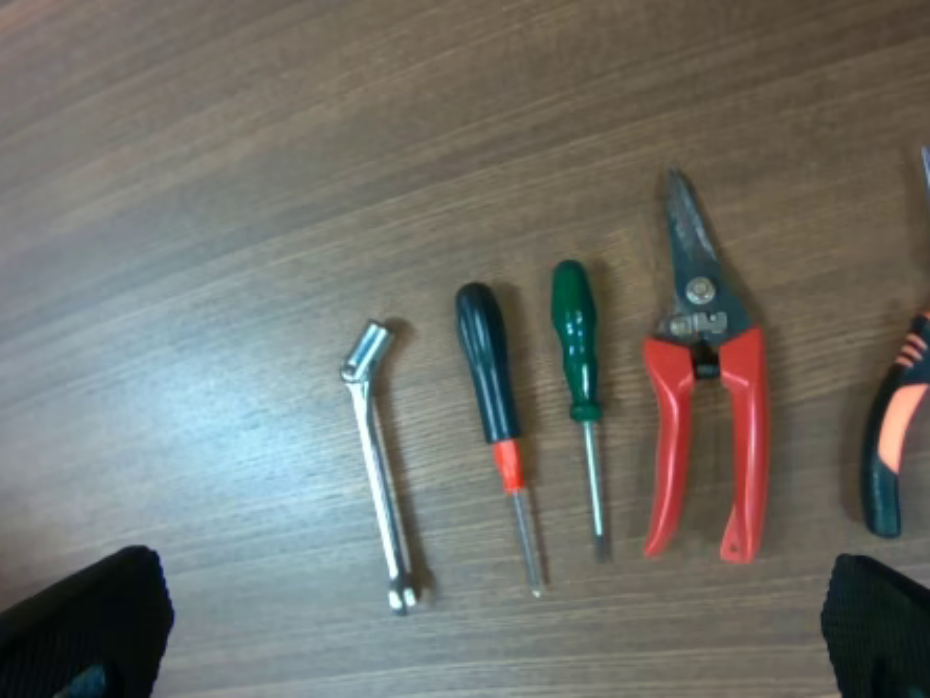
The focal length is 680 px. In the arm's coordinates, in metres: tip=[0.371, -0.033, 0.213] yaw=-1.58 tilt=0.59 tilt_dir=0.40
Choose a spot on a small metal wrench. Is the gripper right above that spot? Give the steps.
Small metal wrench: at (369, 349)
Spot straight below the gripper: (629, 464)
Error right in the image ≈ -0.127 m
Error up in the image ≈ 0.054 m
Image right, in the arm's axes = (cos(yaw), sin(yaw)) = (cos(-1.58), sin(-1.58)) = (-0.009, -1.000)
Image up, in the arm's axes = (-sin(yaw), cos(yaw)) = (1.000, -0.009)
Move = error right * image right + error up * image up = -0.127 * (-0.009, -1.000) + 0.054 * (1.000, -0.009) = (0.055, 0.127) m
New position = tip + move = (0.371, -0.033) + (0.055, 0.127) = (0.426, 0.094) m
Length of the move = sqrt(0.055^2 + 0.127^2) = 0.138 m
Lined up (within 0.02 m)? 0.138 >= 0.02, so no
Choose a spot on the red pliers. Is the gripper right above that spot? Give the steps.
Red pliers: at (704, 328)
Spot straight below the gripper: (629, 464)
Error right in the image ≈ 0.034 m
Error up in the image ≈ 0.060 m
Image right, in the arm's axes = (cos(yaw), sin(yaw)) = (cos(-1.58), sin(-1.58)) = (-0.009, -1.000)
Image up, in the arm's axes = (-sin(yaw), cos(yaw)) = (1.000, -0.009)
Move = error right * image right + error up * image up = 0.034 * (-0.009, -1.000) + 0.060 * (1.000, -0.009) = (0.060, -0.035) m
New position = tip + move = (0.371, -0.033) + (0.060, -0.035) = (0.431, -0.068) m
Length of the move = sqrt(0.060^2 + (-0.035)^2) = 0.069 m
Lined up (within 0.02 m)? 0.069 >= 0.02, so no
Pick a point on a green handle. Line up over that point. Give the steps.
Green handle: at (574, 304)
Spot straight below the gripper: (629, 464)
Error right in the image ≈ -0.022 m
Error up in the image ≈ 0.072 m
Image right, in the arm's axes = (cos(yaw), sin(yaw)) = (cos(-1.58), sin(-1.58)) = (-0.009, -1.000)
Image up, in the arm's axes = (-sin(yaw), cos(yaw)) = (1.000, -0.009)
Move = error right * image right + error up * image up = -0.022 * (-0.009, -1.000) + 0.072 * (1.000, -0.009) = (0.072, 0.021) m
New position = tip + move = (0.371, -0.033) + (0.072, 0.021) = (0.443, -0.012) m
Length of the move = sqrt(0.072^2 + 0.021^2) = 0.075 m
Already lined up (within 0.02 m)? 0.075 >= 0.02, so no
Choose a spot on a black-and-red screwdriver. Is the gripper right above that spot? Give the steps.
Black-and-red screwdriver: at (482, 334)
Spot straight below the gripper: (629, 464)
Error right in the image ≈ -0.066 m
Error up in the image ≈ 0.059 m
Image right, in the arm's axes = (cos(yaw), sin(yaw)) = (cos(-1.58), sin(-1.58)) = (-0.009, -1.000)
Image up, in the arm's axes = (-sin(yaw), cos(yaw)) = (1.000, -0.009)
Move = error right * image right + error up * image up = -0.066 * (-0.009, -1.000) + 0.059 * (1.000, -0.009) = (0.060, 0.065) m
New position = tip + move = (0.371, -0.033) + (0.060, 0.065) = (0.431, 0.032) m
Length of the move = sqrt(0.060^2 + 0.065^2) = 0.088 m
Lined up (within 0.02 m)? 0.088 >= 0.02, so no
